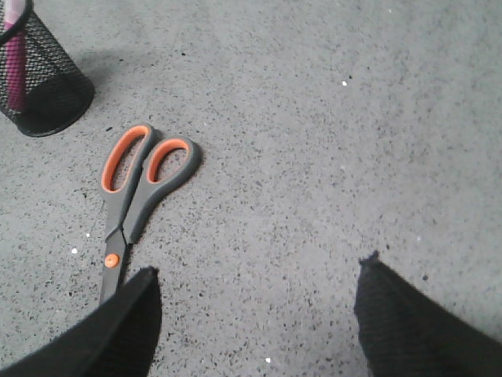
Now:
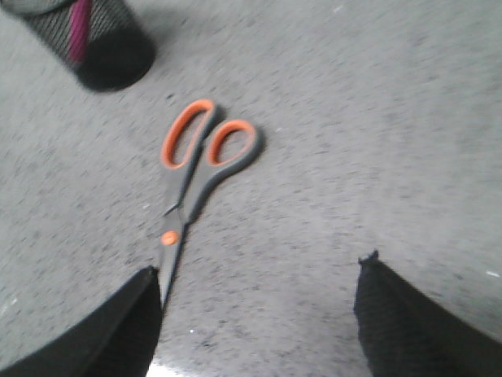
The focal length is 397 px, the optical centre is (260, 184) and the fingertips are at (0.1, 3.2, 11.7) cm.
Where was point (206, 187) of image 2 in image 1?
[146, 205]
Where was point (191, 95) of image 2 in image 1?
[130, 124]
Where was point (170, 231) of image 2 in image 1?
[111, 254]
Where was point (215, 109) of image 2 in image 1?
[152, 132]
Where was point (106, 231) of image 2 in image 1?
[49, 267]
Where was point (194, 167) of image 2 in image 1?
[134, 188]
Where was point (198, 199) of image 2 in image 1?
[139, 218]
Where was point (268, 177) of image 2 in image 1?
[207, 187]
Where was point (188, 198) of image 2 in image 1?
[129, 219]
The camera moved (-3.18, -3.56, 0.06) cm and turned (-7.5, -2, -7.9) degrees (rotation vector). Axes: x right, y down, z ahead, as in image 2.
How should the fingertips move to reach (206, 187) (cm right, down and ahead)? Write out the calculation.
Match in image 1: (146, 205)
Lens distortion: small
Corrected for the turn = (146, 205) rotated by (7.5, 2, 7.9) degrees = (162, 138)
Shift in y = 138 - 187 = -49 px
Pixels from centre = 138 - 184 = -46 px
Depth = (focal length * move down - pixels from centre * move ahead) / shift = (397 * (-3.56) - (-46) * 0.06) / (-49) = (-1413.32 - (-2.76)) / (-49) = -1410.56 / (-49) = 28.8 cm
Right of the camera = (x - centre x) * depth / focal length = (206 - 260) * 28.8 / 397 = -3.9 cm
Down from the camera = (y - centre y) * depth / focal length = (187 - 184) * 28.8 / 397 = 0.2 cm
From the fingertips = (right, down, depth) - fingertips = (-3.9, 0.2, 28.8) - (0.1, 3.2, 11.7) = (-4.0, -3.0, 17.1) cm
Between the fingers? no
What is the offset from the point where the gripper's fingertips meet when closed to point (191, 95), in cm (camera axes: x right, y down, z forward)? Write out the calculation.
Match in image 1: (130, 124)
Lens distortion: small
Corrected for the turn = (130, 124) rotated by (7.5, 2, 7.9) degrees = (155, 54)
Shift in y = 54 - 95 = -41 px
Pixels from centre = 54 - 184 = -130 px
Depth = (focal length * move down - pixels from centre * move ahead) / shift = (397 * (-3.56) - (-130) * 0.06) / (-41) = (-1413.32 - (-7.8)) / (-41) = -1405.52 / (-41) = 34.3 cm
Right of the camera = (x - centre x) * depth / focal length = (191 - 260) * 34.3 / 397 = -6.0 cm
Down from the camera = (y - centre y) * depth / focal length = (95 - 184) * 34.3 / 397 = -7.7 cm
From the fingertips = (right, down, depth) - fingertips = (-6.0, -7.7, 34.3) - (0.1, 3.2, 11.7) = (-6.1, -10.9, 22.6) cm
Between the fingers? no
